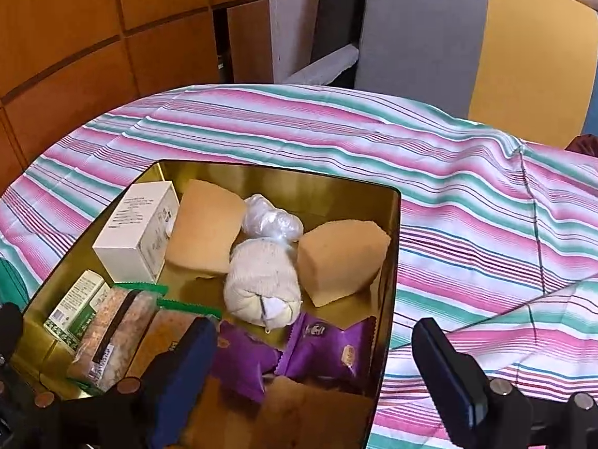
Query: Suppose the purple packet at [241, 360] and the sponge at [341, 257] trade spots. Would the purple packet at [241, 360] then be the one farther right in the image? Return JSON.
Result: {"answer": "yes"}
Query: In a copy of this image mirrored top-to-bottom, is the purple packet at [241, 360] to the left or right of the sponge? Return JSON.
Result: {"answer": "left"}
